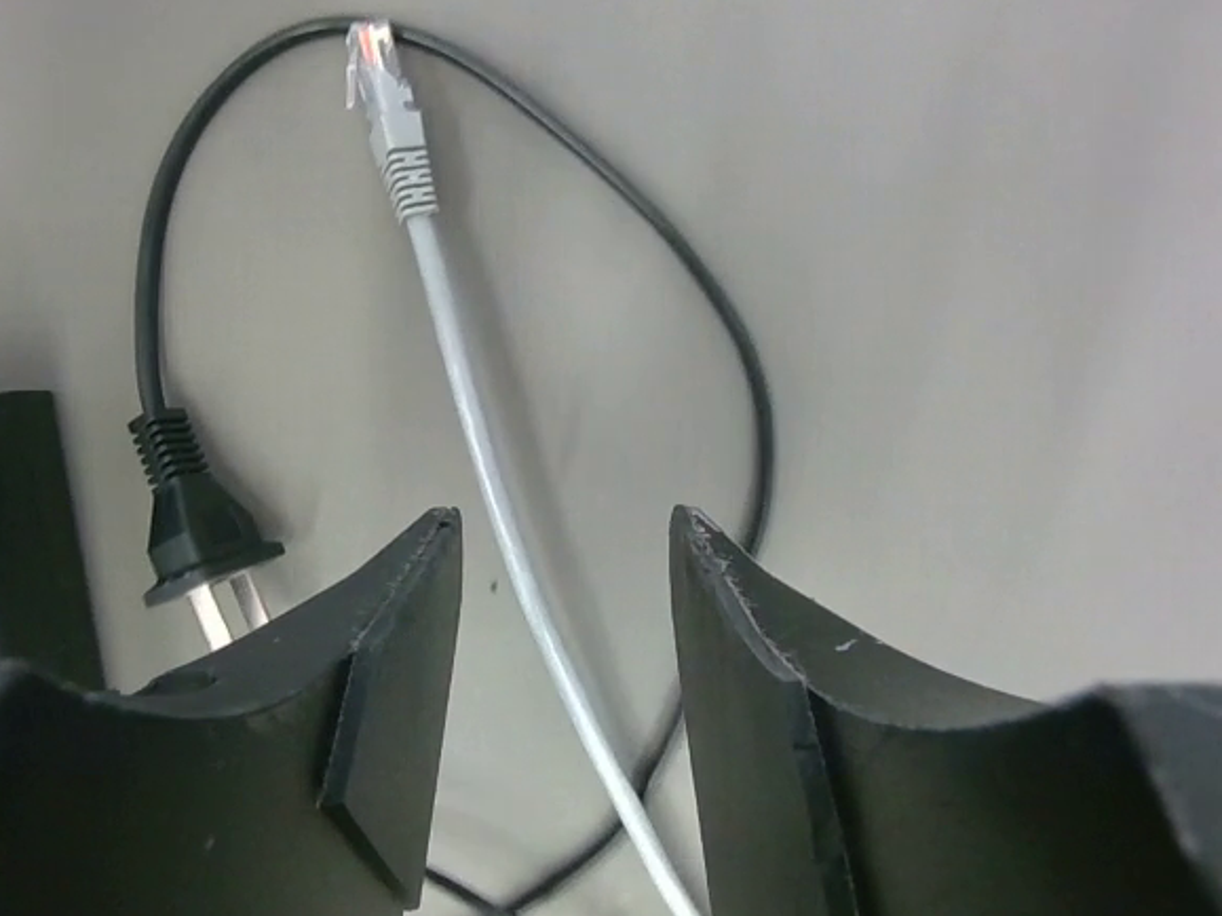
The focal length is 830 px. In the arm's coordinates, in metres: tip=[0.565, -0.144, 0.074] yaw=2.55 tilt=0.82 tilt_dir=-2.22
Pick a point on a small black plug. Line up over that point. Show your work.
Small black plug: pixel (205, 537)
Spot straight below the gripper: (552, 491)
Error right in the picture: about -0.080 m
Error up in the picture: about -0.009 m
Picture right, in the arm's axes = (cos(yaw), sin(yaw)) = (cos(2.55), sin(2.55)) = (-0.830, 0.558)
Picture up, in the arm's axes = (-sin(yaw), cos(yaw)) = (-0.558, -0.830)
Move = error right * picture right + error up * picture up = -0.080 * (-0.830, 0.558) + (-0.009) * (-0.558, -0.830) = (0.071, -0.037) m
New position = tip + move = (0.565, -0.144) + (0.071, -0.037) = (0.636, -0.181) m
Distance to move = sqrt(0.071^2 + (-0.037)^2) = 0.080 m
Lined up already (within 0.02 m)? 0.080 >= 0.02, so no
